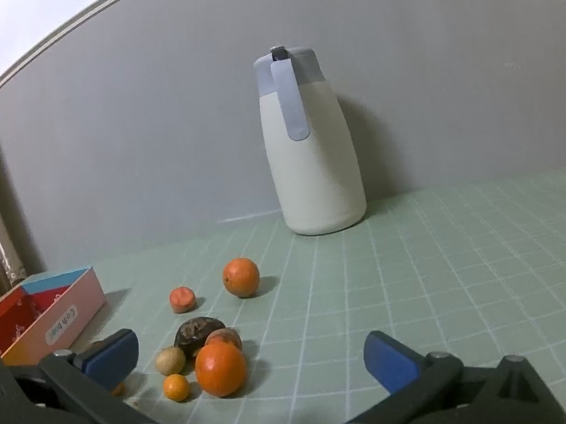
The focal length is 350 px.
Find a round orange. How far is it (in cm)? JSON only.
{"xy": [220, 362], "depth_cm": 23.4}
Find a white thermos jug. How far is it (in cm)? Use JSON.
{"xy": [311, 156], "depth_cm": 44.7}
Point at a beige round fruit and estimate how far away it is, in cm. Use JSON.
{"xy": [171, 361], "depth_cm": 27.6}
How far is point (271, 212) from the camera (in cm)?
64.0
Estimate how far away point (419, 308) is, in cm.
26.9
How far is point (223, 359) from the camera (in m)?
0.236
